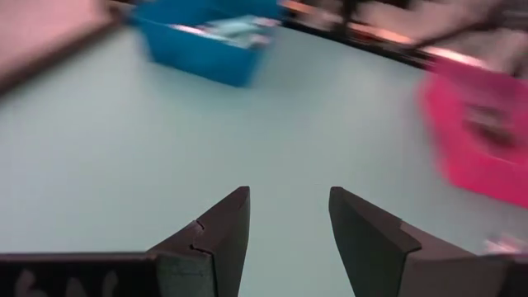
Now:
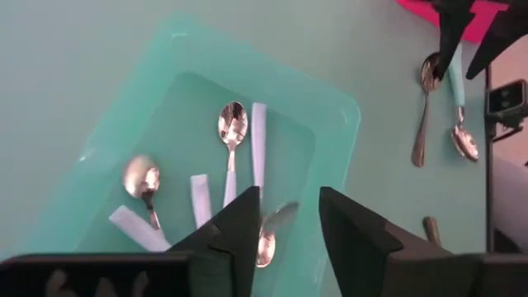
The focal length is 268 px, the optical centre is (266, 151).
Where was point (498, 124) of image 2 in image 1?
out of view
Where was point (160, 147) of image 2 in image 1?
out of view
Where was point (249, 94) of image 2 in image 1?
out of view
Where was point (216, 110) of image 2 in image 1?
out of view
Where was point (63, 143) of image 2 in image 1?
out of view
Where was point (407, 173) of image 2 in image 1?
out of view
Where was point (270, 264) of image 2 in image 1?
out of view
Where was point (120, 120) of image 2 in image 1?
out of view
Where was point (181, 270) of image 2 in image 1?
on the gripper
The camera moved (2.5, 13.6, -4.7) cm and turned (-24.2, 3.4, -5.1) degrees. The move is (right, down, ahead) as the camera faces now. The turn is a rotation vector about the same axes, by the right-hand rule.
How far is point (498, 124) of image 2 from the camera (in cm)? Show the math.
In image 1: out of view, so can't triangulate
Depth ~ 37.7 cm
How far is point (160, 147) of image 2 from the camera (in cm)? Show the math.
In image 1: out of view, so can't triangulate
Depth ~ 25.0 cm
